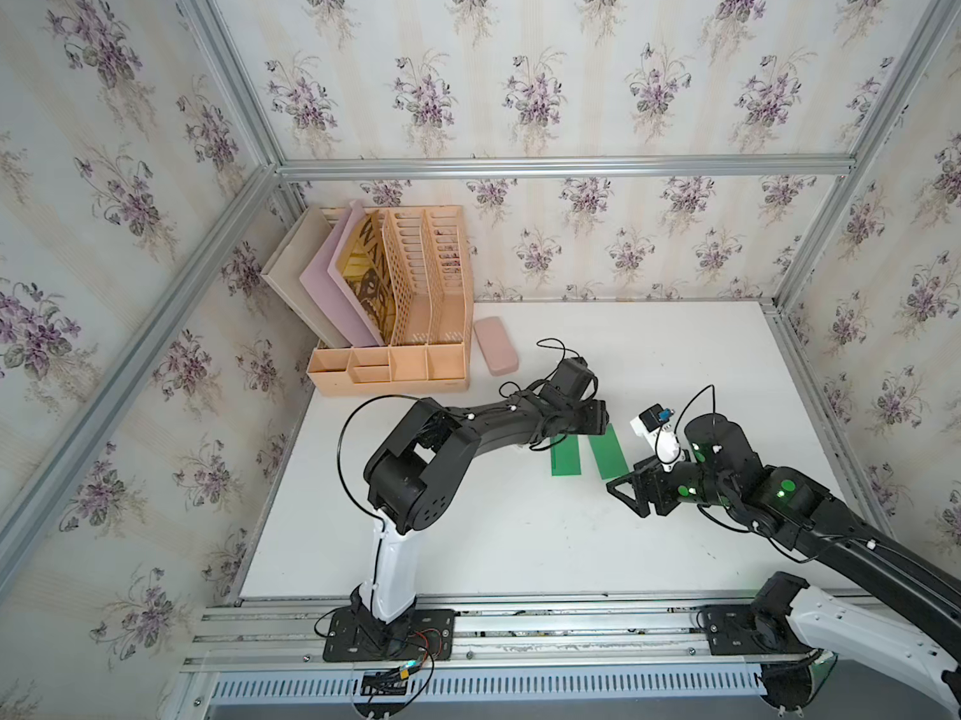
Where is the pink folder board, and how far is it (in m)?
(323, 271), 0.869 m
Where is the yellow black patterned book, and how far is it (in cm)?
(364, 265), 100.0 cm
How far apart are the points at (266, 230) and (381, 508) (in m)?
0.71
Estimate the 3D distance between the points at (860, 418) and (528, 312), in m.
0.80
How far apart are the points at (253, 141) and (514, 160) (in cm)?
50.1
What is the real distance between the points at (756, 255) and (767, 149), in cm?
28.4
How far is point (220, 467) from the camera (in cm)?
82.3
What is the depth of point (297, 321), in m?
0.95
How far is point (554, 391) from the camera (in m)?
0.78
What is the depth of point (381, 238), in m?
1.00
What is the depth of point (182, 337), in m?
0.74
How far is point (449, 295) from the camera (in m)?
1.24
